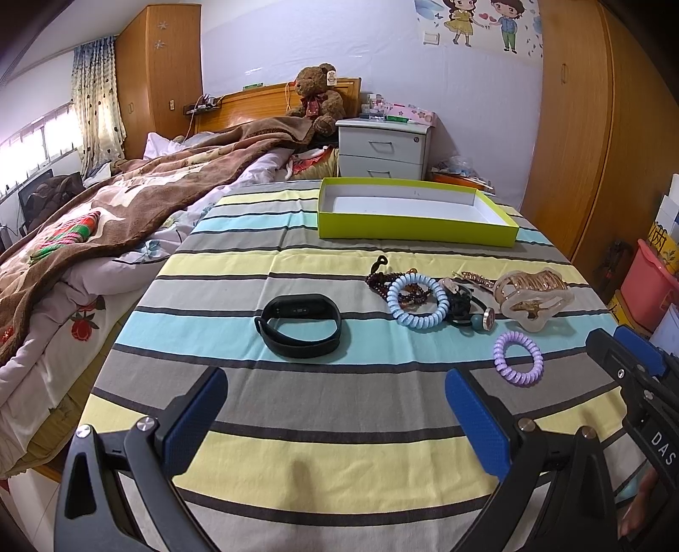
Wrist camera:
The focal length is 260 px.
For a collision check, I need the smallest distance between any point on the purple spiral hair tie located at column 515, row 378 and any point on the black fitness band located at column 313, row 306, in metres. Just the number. 0.123
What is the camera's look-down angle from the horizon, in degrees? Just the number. 38
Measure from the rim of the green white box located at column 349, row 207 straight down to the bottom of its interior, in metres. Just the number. 0.031
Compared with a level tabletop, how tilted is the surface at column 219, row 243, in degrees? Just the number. 0
